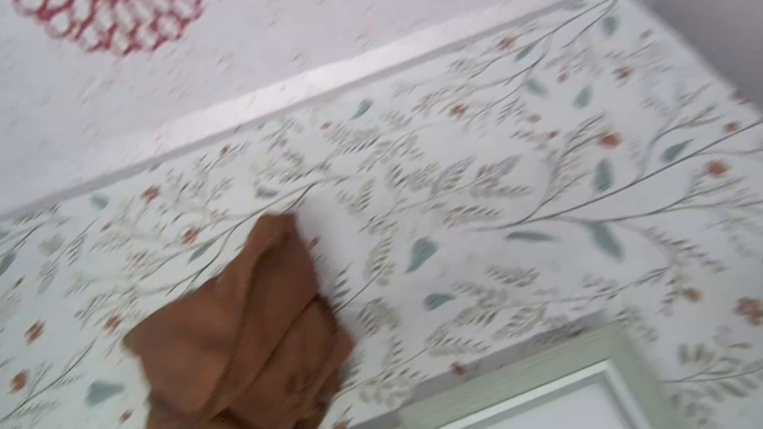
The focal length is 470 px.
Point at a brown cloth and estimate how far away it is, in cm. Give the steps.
Position in the image: (246, 348)
Opposite edges: (149, 394), (329, 308)
Span in pixels = sqrt((329 - 149)**2 + (394 - 308)**2) = 199 px
True span ~ 13.7 cm
Depth = focal length * true span / span in pixels = 470 * 13.7 / 199 = 32.4 cm
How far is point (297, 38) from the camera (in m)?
0.473
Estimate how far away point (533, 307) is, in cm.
31.9
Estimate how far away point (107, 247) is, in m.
0.435
